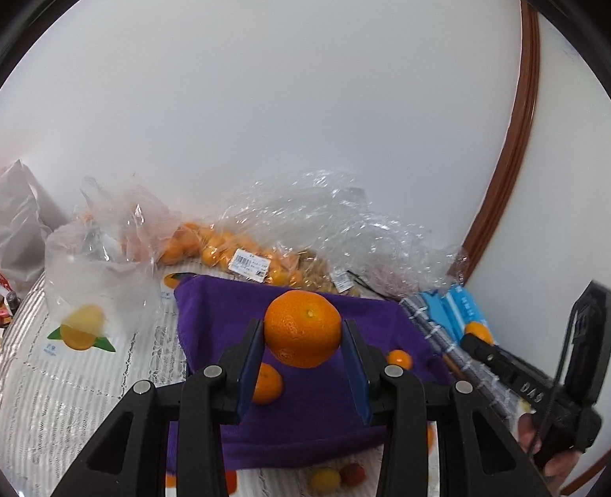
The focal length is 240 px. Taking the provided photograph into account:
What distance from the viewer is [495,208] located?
562mm

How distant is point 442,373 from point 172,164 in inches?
21.20

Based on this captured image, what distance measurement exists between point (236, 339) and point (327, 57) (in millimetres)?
466

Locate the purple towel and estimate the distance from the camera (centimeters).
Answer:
(306, 416), 19.4 centimeters

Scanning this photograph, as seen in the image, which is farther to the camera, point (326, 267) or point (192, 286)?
point (326, 267)

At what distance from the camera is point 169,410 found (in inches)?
2.26

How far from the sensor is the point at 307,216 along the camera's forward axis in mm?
434

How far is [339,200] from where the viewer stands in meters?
0.455

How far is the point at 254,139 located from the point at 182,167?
0.132m

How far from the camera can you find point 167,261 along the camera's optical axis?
312 millimetres

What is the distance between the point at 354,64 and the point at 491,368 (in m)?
0.493

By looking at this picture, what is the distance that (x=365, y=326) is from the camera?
0.352 meters

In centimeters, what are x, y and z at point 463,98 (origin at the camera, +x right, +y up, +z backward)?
(39.1, 38.2, -42.0)

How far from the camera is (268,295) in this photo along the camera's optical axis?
307mm

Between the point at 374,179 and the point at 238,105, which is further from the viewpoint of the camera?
the point at 374,179

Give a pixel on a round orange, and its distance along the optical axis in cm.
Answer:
[302,328], 10.6 cm

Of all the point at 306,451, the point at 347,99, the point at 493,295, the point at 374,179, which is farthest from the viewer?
the point at 493,295

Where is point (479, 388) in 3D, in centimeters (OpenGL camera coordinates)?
(27.5, -21.1, -25.6)

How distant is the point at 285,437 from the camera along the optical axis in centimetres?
16.7
